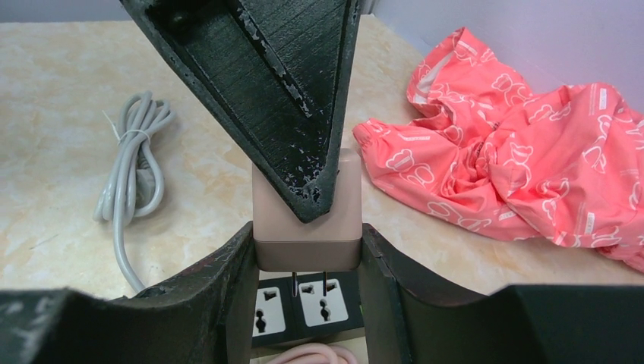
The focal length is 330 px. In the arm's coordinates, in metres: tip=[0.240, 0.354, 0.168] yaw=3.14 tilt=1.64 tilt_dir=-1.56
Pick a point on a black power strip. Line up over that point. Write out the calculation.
Black power strip: at (298, 333)
Where the gripper would land: (313, 229)
Offset right in the picture ~ 0.018 m (measured parallel to the ground, though from here the point appears left of the landing spot)
Offset up in the picture ~ -0.002 m
Picture right, in the arm's axes = (cos(yaw), sin(yaw)) = (cos(3.14), sin(3.14)) = (-1.000, 0.002)
Picture up, in the arm's axes = (-sin(yaw), cos(yaw)) = (-0.002, -1.000)
Move = offset right * picture right + offset up * picture up = 0.018 * (-1.000, 0.002) + (-0.002) * (-0.002, -1.000) = (-0.018, 0.002) m
Target = tip + move = (0.240, 0.354) + (-0.018, 0.002) = (0.222, 0.356) m
Distance to move = sqrt((-0.018)**2 + 0.002**2) = 0.018 m
Lined up already (within 0.02 m)? 0.018 < 0.02, so yes
